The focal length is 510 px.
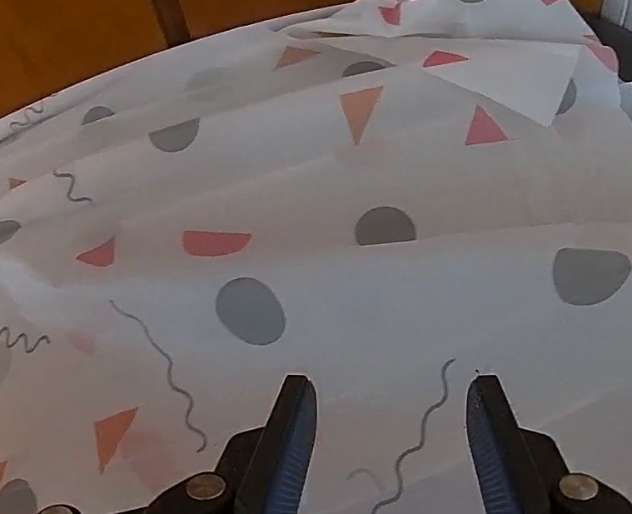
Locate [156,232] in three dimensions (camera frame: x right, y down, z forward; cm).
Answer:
(-8.9, -1.3, 27.6)

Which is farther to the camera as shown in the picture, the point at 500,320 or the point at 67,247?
the point at 67,247

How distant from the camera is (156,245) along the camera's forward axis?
10.65 inches

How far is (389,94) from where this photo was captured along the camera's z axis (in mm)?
281

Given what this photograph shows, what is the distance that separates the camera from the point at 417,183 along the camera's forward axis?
0.270 metres

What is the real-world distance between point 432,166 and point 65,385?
23.1 cm

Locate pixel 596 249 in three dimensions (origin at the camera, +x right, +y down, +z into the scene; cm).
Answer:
(10.4, -0.3, 17.1)

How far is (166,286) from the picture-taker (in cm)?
22.7

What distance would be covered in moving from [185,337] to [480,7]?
0.834ft

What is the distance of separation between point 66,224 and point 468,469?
0.253 m

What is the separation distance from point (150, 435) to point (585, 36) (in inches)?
13.36

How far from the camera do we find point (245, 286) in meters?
0.213

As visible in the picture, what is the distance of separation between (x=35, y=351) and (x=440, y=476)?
0.222m

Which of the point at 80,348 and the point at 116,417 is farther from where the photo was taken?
the point at 80,348

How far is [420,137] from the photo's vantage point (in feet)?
0.916

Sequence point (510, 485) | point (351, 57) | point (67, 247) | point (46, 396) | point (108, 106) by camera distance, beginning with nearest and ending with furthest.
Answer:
point (510, 485) → point (46, 396) → point (67, 247) → point (351, 57) → point (108, 106)

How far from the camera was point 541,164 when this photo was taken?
0.866 feet

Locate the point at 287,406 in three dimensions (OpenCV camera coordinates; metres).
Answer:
(-0.006, 0.031, 0.105)

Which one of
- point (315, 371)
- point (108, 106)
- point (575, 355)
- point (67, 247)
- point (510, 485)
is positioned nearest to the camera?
point (510, 485)

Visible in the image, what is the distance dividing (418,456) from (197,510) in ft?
0.448

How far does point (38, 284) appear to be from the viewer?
26.3 cm

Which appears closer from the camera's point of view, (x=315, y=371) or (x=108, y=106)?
(x=315, y=371)

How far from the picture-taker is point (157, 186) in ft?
0.919
